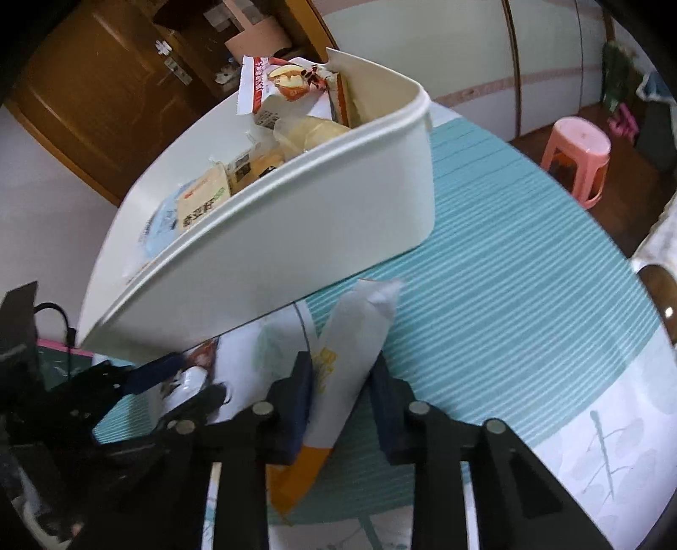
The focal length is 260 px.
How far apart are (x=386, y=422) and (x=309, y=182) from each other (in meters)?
0.091

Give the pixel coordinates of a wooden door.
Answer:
[105,84]

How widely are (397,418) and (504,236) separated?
116mm

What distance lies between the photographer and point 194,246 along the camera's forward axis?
3.93 inches

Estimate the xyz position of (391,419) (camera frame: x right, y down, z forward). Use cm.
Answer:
(1.7, 4.2, 7.7)

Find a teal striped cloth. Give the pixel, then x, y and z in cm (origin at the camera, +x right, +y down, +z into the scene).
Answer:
(508, 254), at (9.4, -2.1, 12.0)

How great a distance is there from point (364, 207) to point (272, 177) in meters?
0.044

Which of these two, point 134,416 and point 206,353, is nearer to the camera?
point 206,353

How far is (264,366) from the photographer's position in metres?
0.153

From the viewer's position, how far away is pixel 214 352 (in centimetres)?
17.3

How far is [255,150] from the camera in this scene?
0.646 feet

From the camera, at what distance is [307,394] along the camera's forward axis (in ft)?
0.326

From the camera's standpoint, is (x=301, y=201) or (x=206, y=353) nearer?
(x=301, y=201)

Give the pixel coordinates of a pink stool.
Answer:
[579,147]

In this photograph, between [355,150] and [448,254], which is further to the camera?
[448,254]

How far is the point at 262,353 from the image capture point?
15.8cm

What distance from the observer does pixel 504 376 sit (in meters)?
0.099

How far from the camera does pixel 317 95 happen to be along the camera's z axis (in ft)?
0.626

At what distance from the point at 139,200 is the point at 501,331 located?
41.5cm

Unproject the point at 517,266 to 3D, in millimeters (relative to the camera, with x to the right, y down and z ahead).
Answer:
(96, -13, 116)
